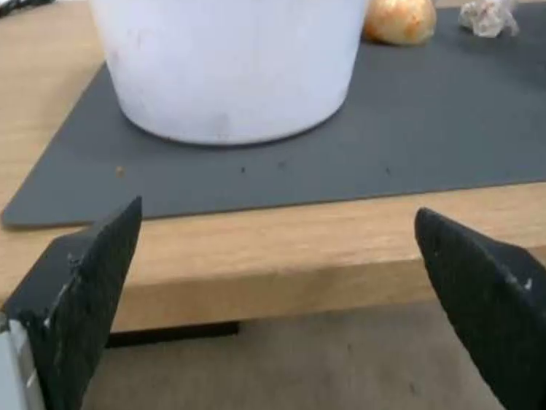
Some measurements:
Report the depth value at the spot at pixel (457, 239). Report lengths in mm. Maybe 105 mm.
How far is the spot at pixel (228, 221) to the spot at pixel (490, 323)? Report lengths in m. The distance is about 0.125 m.
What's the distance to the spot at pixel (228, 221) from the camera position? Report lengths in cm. Somewhere near 18.8 cm.
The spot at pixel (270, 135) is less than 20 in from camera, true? Yep
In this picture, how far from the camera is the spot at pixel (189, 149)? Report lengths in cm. Estimated at 23.8 cm.
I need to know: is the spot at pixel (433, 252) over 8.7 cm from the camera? Yep
